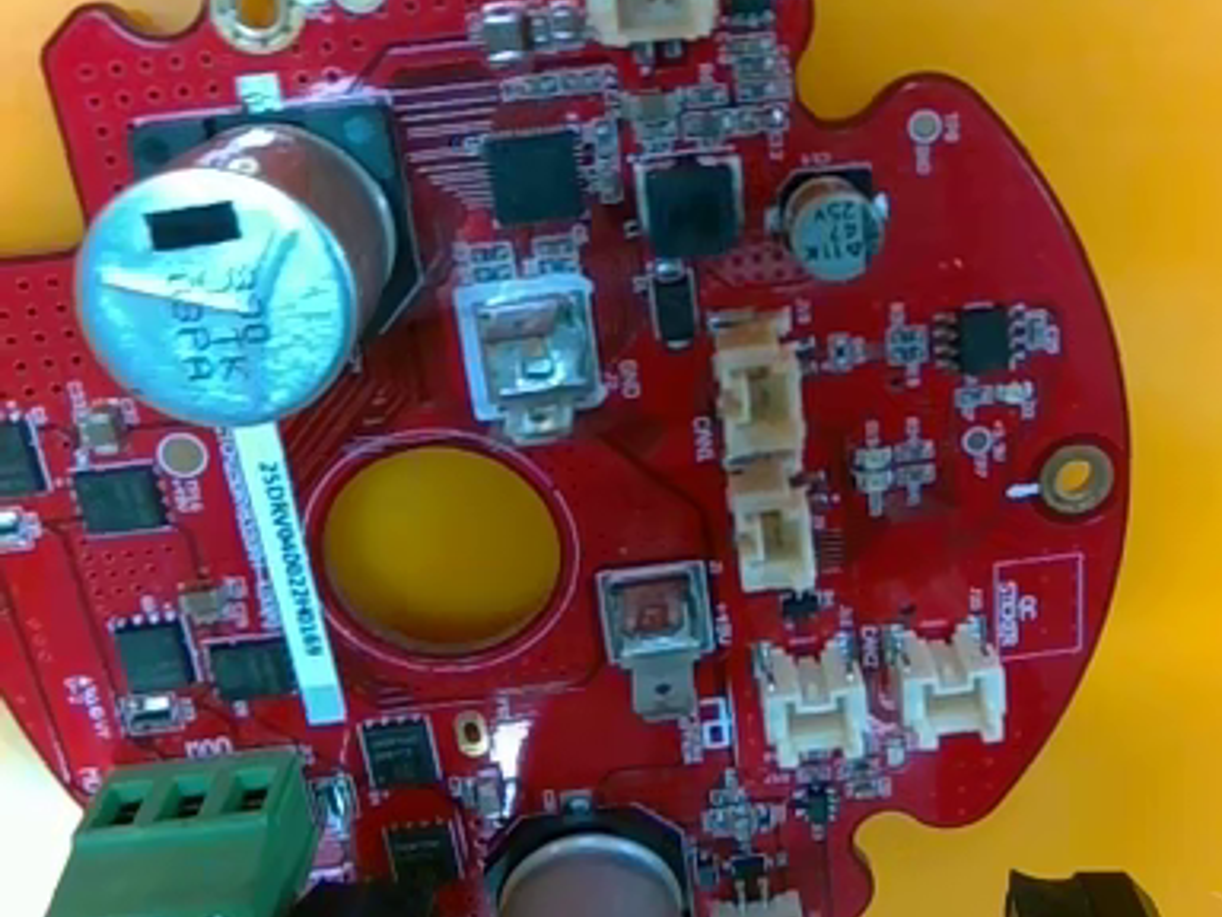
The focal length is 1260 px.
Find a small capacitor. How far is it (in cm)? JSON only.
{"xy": [246, 275], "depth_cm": 7.2}
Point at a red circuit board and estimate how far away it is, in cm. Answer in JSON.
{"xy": [946, 507], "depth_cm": 9.9}
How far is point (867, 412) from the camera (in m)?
0.096
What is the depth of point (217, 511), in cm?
9.5
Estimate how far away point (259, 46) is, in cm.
8.3
